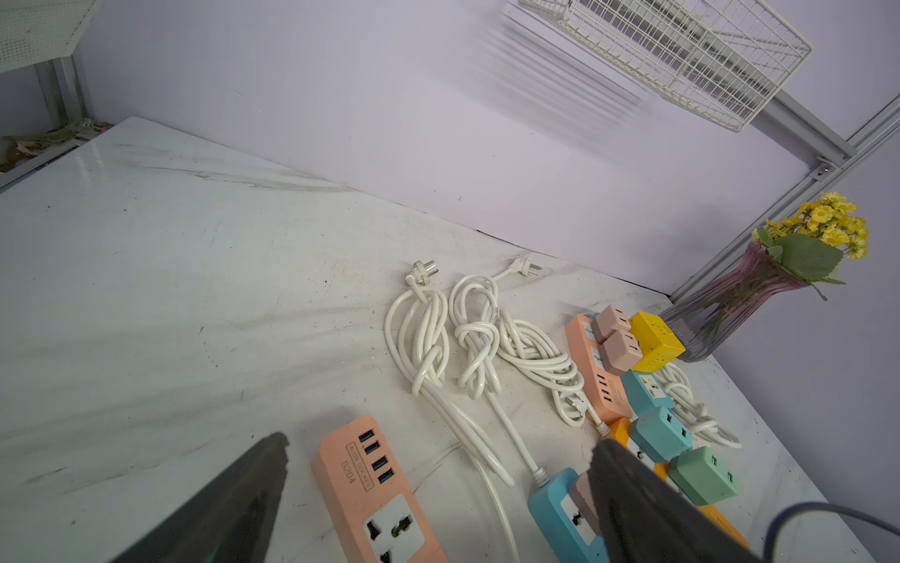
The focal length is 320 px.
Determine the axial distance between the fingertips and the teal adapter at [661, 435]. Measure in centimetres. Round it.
Close to 18 centimetres.
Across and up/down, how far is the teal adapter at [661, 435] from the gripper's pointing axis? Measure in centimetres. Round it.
It's 24 centimetres right and 22 centimetres down in the gripper's frame.
